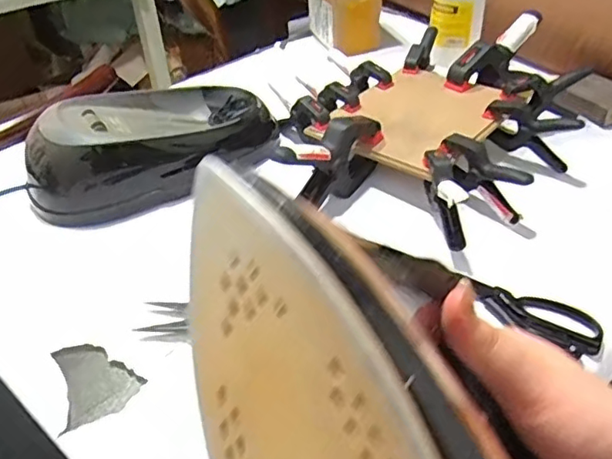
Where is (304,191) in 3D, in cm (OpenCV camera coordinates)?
(-0.1, -4.2, 63.8)

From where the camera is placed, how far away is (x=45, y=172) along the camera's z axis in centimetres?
63.9

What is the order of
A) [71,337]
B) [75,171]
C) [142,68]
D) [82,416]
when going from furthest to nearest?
[142,68]
[75,171]
[71,337]
[82,416]

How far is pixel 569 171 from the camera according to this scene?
0.67m

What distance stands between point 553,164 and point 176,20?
1.66 meters

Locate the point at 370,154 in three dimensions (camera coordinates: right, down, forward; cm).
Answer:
(7.2, -8.4, 65.1)

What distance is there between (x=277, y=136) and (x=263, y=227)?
571 mm

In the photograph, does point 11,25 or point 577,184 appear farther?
point 11,25

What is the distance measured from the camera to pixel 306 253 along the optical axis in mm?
183

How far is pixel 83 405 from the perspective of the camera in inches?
18.58

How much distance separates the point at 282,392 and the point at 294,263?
48mm

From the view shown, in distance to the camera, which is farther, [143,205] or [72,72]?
[72,72]

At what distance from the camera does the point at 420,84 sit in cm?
75.3

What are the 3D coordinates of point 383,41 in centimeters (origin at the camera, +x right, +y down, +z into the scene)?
(13.2, -31.9, 98.5)

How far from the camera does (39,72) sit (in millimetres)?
2239

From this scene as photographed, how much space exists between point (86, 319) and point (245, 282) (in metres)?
0.39

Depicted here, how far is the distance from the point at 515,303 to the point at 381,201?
19.7 cm

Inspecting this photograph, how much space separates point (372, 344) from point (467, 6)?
80.6cm

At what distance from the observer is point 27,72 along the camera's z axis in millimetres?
2220

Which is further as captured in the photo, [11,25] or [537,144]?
[11,25]

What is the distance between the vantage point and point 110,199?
644 millimetres

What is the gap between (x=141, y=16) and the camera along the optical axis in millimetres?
1797

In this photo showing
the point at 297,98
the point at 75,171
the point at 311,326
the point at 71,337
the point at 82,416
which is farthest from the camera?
the point at 297,98
